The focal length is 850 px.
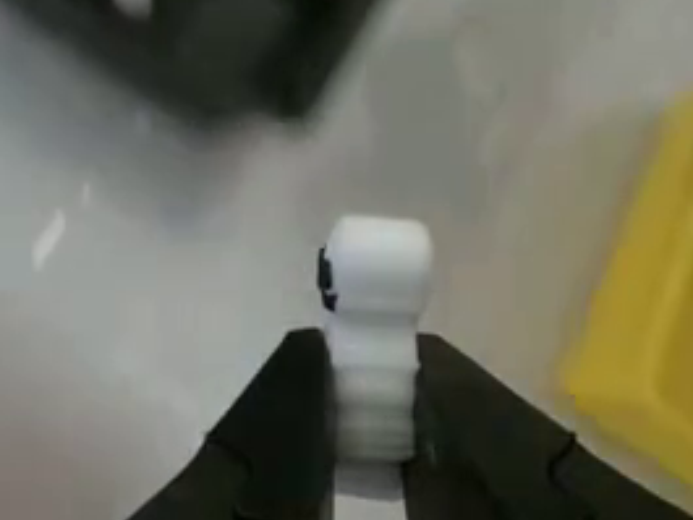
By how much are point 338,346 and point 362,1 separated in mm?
141

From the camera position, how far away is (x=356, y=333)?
102mm

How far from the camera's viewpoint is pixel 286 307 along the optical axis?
0.245 meters

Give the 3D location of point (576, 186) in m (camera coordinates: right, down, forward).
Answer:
(0.078, -0.025, 0.295)

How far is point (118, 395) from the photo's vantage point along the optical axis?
221 millimetres

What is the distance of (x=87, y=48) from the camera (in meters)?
0.232

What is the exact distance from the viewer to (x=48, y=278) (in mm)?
220

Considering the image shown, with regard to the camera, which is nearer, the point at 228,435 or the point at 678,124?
the point at 228,435

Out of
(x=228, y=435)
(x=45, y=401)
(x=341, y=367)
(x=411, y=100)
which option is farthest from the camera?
(x=411, y=100)

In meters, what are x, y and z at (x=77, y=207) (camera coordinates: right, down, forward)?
(-0.074, -0.014, 0.227)

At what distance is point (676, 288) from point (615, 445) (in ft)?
0.223

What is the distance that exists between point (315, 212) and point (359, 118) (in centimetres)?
3.6

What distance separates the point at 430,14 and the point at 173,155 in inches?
4.15

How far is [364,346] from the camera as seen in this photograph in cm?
10.0

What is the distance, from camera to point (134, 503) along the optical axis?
0.713ft

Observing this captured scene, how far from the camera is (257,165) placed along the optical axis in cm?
25.1

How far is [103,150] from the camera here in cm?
23.3

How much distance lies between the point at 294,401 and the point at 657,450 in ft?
0.654

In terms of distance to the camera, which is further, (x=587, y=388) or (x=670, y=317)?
(x=587, y=388)

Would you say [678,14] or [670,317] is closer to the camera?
[670,317]

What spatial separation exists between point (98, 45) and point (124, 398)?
95mm

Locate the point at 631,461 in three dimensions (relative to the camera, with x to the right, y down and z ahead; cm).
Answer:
(9.0, 6.4, 27.8)

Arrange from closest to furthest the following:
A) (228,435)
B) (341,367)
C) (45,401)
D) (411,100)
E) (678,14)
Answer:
1. (228,435)
2. (341,367)
3. (45,401)
4. (411,100)
5. (678,14)
